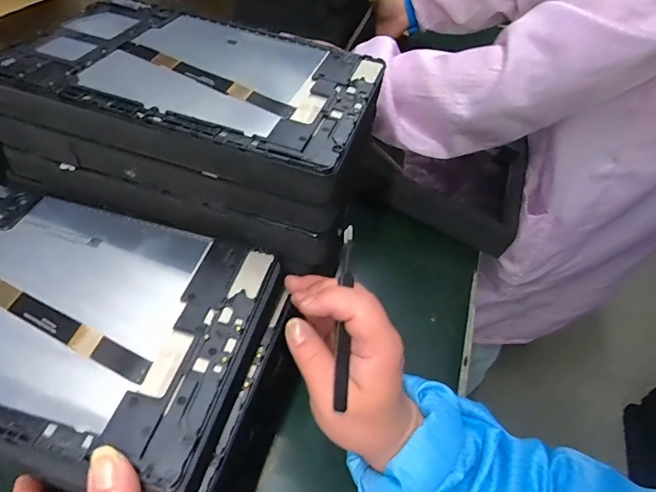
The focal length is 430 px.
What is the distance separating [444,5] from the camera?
28.17 inches

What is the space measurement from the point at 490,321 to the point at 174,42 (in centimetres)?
63.2

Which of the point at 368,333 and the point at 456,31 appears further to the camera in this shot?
the point at 456,31

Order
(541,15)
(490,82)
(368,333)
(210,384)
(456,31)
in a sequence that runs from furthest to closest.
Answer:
(456,31) → (490,82) → (541,15) → (368,333) → (210,384)

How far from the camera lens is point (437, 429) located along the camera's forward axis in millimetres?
290

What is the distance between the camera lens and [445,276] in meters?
0.602

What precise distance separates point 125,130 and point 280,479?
0.290 metres

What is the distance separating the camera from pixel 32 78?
265mm

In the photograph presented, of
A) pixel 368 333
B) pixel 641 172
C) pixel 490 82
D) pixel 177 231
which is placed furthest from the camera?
pixel 641 172

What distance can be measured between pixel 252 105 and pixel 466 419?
274 mm

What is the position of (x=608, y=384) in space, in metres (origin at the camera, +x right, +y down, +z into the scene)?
(0.783, 0.387, 1.195)

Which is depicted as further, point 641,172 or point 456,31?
point 456,31

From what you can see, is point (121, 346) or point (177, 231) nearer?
point (121, 346)

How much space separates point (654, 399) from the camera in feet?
3.537

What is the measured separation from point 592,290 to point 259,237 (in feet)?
1.989

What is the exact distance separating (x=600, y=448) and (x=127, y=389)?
142.5cm

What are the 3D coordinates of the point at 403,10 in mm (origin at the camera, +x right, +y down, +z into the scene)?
(131, -412, 741)

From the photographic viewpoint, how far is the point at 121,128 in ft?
0.856

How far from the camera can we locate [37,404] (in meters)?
0.217

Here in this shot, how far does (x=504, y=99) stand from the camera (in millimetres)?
391

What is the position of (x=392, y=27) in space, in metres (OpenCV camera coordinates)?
(0.117, -0.396, 0.768)

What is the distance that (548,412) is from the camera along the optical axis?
4.144ft

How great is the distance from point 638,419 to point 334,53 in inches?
51.12
